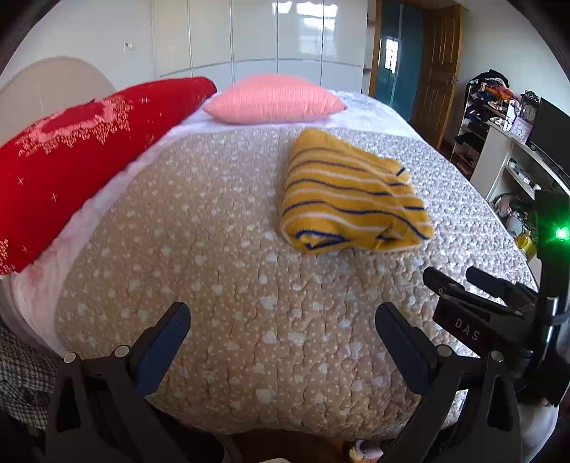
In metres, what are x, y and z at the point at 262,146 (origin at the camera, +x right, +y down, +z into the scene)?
(-0.048, -0.216, 0.481)

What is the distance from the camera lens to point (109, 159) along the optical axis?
0.40m

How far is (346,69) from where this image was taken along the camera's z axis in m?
1.59

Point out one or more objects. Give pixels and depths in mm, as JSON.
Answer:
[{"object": "pink pillow", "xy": [276, 99], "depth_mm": 544}, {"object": "quilt", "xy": [232, 285], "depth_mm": 223}]

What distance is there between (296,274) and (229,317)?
0.08 metres

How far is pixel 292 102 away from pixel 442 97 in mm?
2387

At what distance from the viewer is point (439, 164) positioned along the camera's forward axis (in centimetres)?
46.9

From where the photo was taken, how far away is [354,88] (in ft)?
5.66

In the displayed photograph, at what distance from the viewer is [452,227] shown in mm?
294

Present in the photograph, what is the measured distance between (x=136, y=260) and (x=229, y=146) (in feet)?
1.17

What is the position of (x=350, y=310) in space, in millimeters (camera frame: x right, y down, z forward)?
(66, 69, 200)

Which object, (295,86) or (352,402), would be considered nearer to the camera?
(352,402)

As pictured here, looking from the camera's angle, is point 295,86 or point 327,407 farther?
point 295,86

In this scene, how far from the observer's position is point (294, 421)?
134 millimetres

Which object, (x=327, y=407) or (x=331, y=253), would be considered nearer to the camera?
(x=327, y=407)

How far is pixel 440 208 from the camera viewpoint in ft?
1.09

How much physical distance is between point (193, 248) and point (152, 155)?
43.1 cm

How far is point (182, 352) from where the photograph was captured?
171mm
